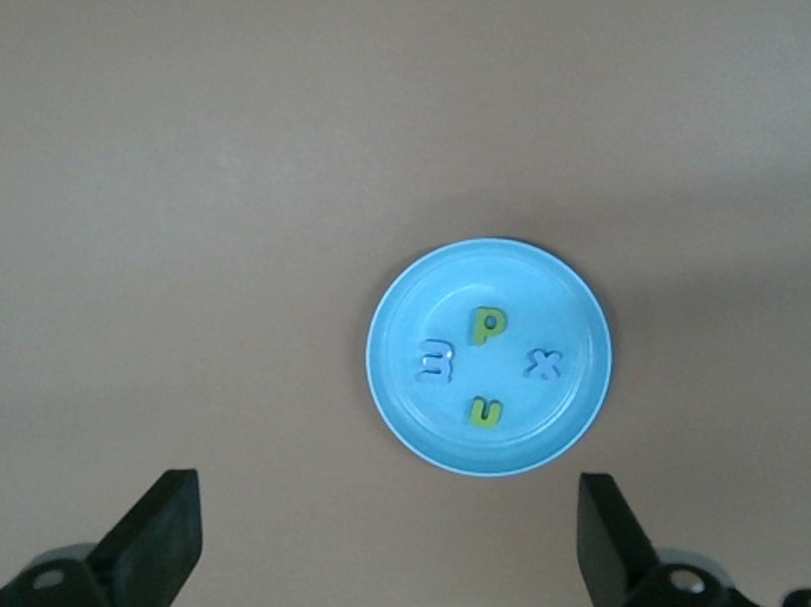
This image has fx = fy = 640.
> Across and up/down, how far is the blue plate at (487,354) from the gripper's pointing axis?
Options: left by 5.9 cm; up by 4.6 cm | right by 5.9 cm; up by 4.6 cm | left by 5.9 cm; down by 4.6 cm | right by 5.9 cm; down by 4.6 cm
right by 5.9 cm; down by 4.6 cm
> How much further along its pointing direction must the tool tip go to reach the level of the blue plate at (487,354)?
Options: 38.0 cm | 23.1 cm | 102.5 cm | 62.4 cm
38.0 cm
